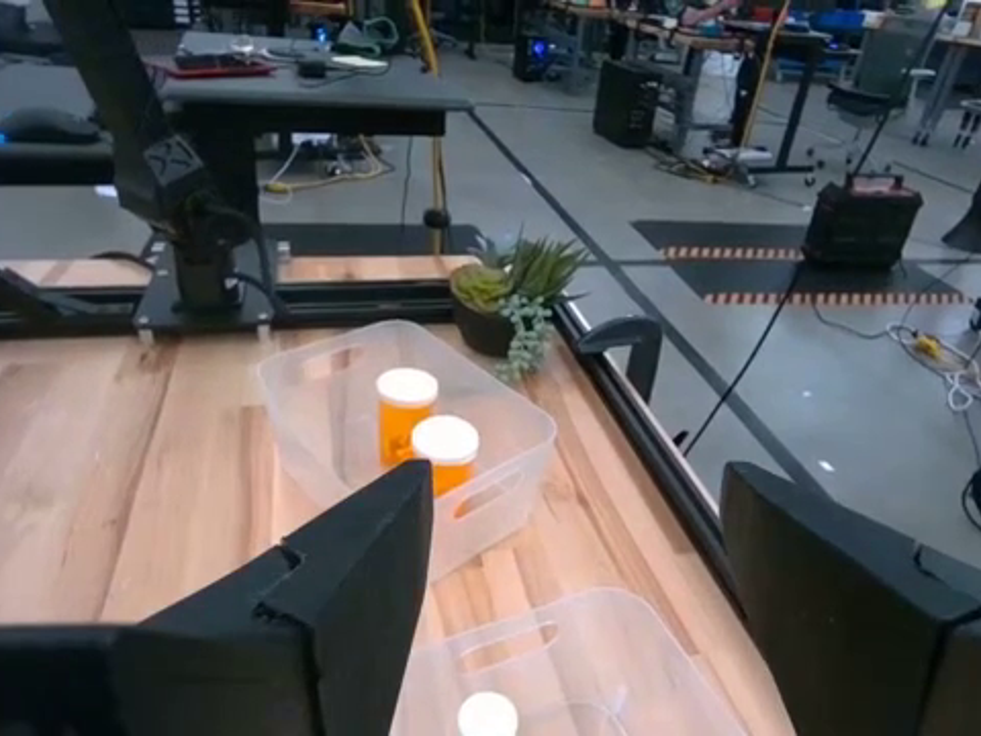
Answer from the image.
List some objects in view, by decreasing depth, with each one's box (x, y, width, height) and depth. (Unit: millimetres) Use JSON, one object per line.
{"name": "black computer case", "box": [511, 33, 39, 49], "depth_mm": 6034}
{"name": "black computer case", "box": [593, 59, 67, 88], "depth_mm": 4793}
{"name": "black office chair", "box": [828, 14, 106, 154], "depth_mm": 4570}
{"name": "potted succulent plant", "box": [452, 235, 133, 147], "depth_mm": 645}
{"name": "clear plastic bin", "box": [258, 321, 298, 260], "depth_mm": 547}
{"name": "orange pill bottle", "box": [376, 368, 63, 100], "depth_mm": 486}
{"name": "orange pill bottle", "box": [411, 415, 69, 82], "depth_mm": 441}
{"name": "clear plastic bin", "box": [390, 589, 354, 147], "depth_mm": 385}

